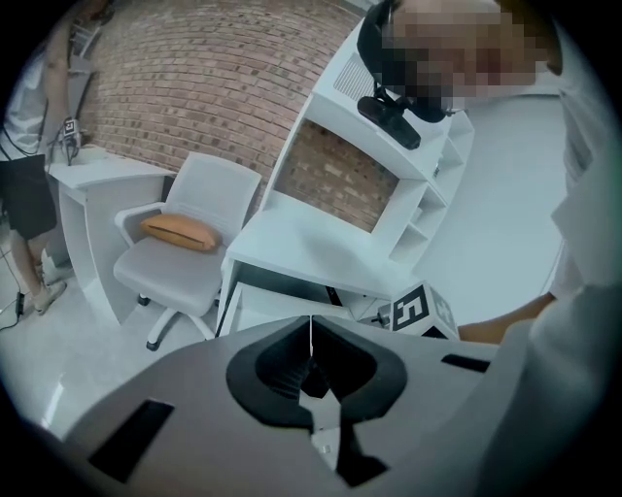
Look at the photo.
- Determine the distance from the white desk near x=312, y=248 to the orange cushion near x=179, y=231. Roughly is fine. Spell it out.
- twenty-four inches
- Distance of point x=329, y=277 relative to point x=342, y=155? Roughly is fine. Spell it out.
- thirty-one inches
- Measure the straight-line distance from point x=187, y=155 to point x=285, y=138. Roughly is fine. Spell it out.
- twenty-three inches
